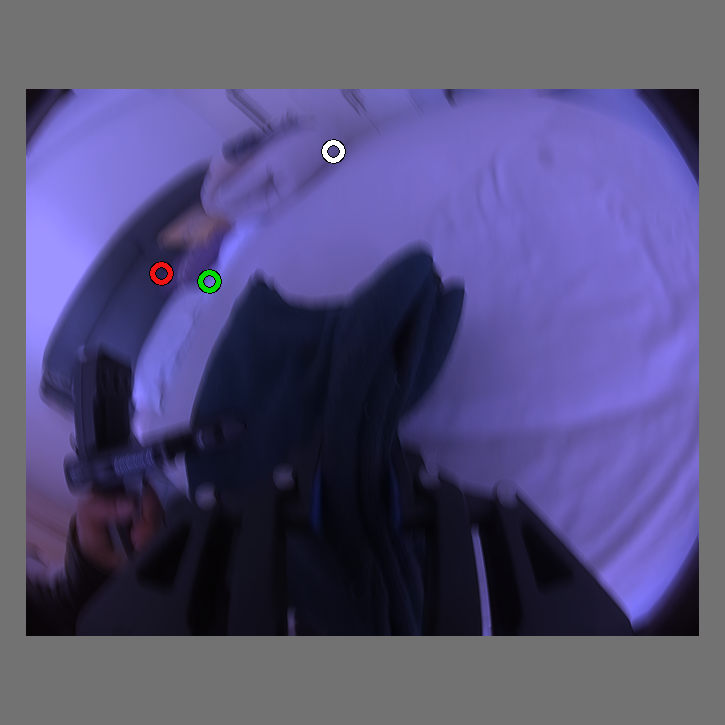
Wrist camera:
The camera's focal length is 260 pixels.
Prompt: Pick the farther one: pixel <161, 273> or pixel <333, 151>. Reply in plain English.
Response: Between pixel <161, 273> and pixel <333, 151>, the one lying at greater depth is pixel <161, 273>.

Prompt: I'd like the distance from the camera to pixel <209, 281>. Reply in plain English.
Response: The distance between the camera and pixel <209, 281> comes out to 98.8 cm.

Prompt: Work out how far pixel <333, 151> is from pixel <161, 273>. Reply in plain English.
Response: The distance from pixel <333, 151> to pixel <161, 273> is 112.5 cm.

